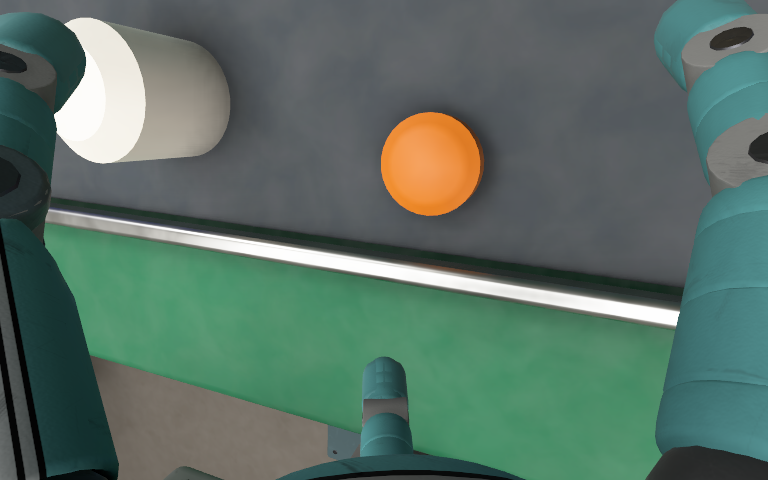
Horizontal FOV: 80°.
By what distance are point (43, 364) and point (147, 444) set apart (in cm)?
202.4

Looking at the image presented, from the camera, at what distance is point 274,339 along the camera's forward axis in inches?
15.82

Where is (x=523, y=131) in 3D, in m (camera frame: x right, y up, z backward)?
(0.087, 0.068, -0.285)

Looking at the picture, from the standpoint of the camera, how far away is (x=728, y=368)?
0.060 metres

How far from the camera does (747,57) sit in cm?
9.8

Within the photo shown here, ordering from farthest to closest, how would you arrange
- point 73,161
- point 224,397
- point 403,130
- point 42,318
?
point 224,397 > point 73,161 > point 403,130 > point 42,318

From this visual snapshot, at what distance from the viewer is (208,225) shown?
39.9 cm

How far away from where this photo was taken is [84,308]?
1.582 ft

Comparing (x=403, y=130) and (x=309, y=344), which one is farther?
(x=309, y=344)

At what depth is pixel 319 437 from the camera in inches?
56.28

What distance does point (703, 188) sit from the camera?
258mm

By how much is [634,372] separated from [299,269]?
254 millimetres

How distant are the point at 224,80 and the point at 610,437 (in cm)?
38.2

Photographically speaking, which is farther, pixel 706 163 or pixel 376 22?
pixel 376 22

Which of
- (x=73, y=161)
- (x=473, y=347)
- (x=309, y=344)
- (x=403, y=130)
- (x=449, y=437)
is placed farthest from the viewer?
(x=73, y=161)

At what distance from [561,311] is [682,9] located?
0.196 m

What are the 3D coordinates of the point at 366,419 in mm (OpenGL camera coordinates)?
(-8, -78, -197)

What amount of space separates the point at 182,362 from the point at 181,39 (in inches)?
11.59

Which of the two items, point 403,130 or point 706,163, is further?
point 403,130

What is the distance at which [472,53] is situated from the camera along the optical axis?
285 millimetres

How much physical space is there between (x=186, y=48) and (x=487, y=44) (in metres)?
0.211

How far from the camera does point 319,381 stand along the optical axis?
39.5 cm

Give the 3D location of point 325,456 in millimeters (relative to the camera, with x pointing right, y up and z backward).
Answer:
(-184, -682, -1438)
